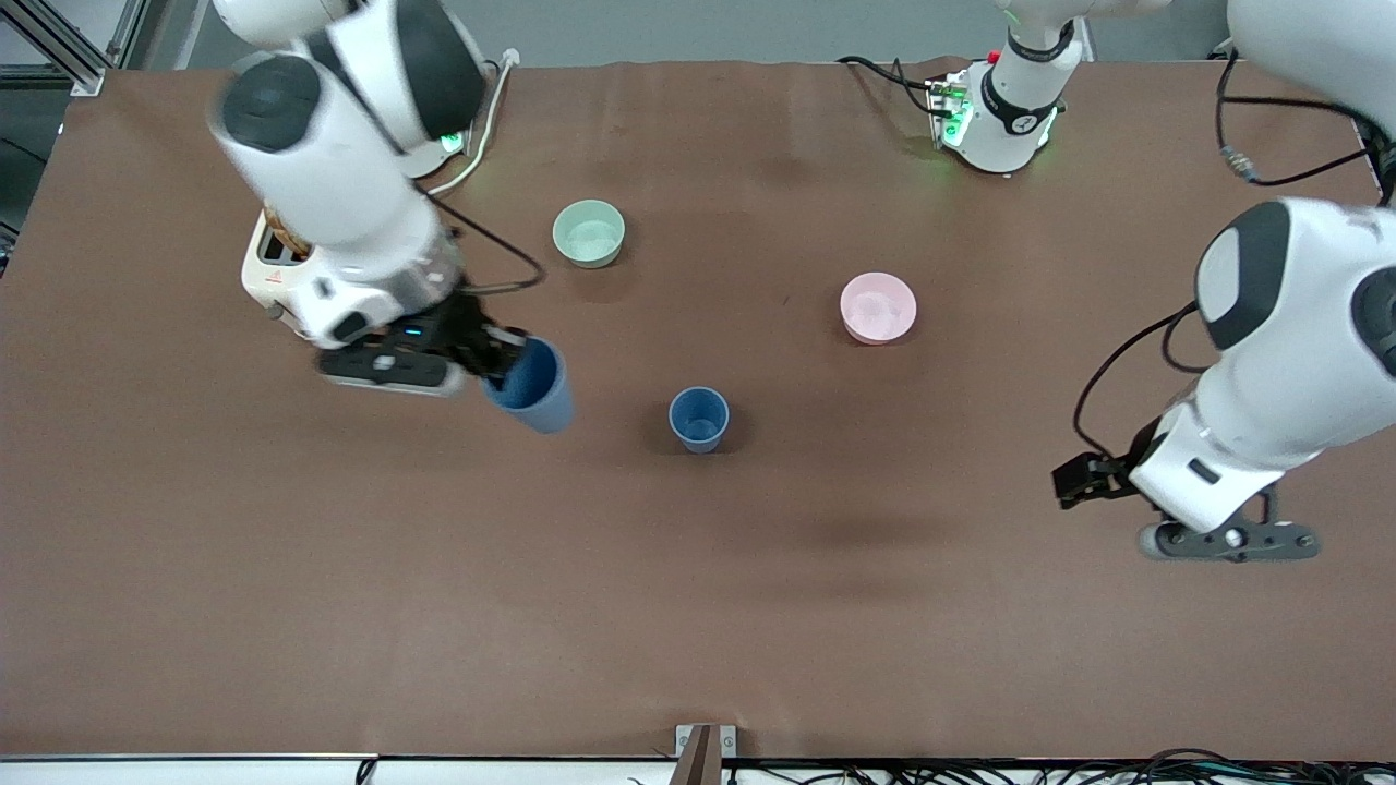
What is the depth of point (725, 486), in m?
1.09
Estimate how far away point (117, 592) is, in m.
1.04
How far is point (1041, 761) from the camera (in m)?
0.95
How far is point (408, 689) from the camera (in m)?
1.00
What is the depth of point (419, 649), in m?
1.02
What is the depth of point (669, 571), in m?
1.05
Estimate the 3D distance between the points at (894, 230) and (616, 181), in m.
0.50
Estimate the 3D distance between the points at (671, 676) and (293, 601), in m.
0.56
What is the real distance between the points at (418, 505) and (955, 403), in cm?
84.2
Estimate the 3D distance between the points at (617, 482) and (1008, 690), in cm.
61.8
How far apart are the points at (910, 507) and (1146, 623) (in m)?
0.35
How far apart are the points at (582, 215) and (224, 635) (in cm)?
83.8
